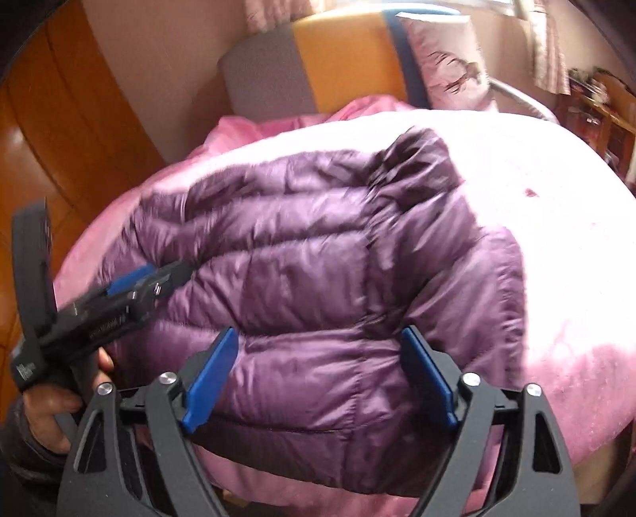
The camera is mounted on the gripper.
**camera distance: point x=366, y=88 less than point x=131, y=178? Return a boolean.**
True

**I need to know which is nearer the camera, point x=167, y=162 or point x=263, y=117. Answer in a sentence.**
Out of point x=167, y=162 and point x=263, y=117, closest to the camera is point x=263, y=117.

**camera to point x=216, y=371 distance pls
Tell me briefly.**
By my estimate, point x=216, y=371 is 8.5 centimeters from the camera.

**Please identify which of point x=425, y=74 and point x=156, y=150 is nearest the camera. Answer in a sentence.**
In the depth comparison of point x=425, y=74 and point x=156, y=150, the closer one is point x=425, y=74.

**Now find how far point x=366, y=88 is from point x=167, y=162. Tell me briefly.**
As the crow flies, point x=167, y=162 to point x=366, y=88 is 153.1 centimeters.

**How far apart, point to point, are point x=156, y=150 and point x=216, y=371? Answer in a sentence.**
Point x=216, y=371 lies at a distance from point x=156, y=150 of about 204.1 centimeters.

